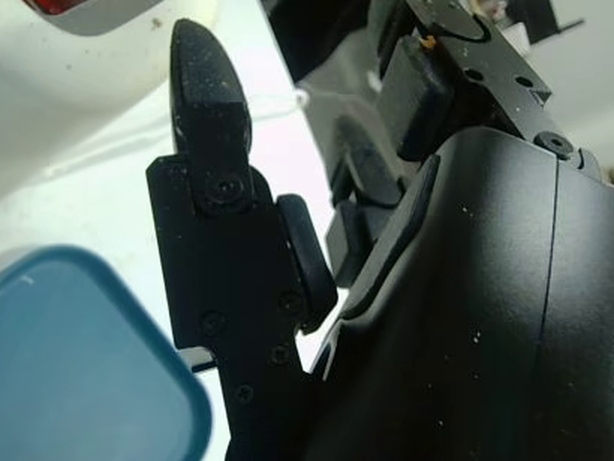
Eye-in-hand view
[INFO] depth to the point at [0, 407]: 20.4 cm
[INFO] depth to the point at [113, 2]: 13.8 cm
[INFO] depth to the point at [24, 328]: 22.0 cm
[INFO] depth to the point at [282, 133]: 50.1 cm
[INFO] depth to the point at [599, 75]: 311.4 cm
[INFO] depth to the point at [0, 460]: 19.9 cm
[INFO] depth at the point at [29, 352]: 21.9 cm
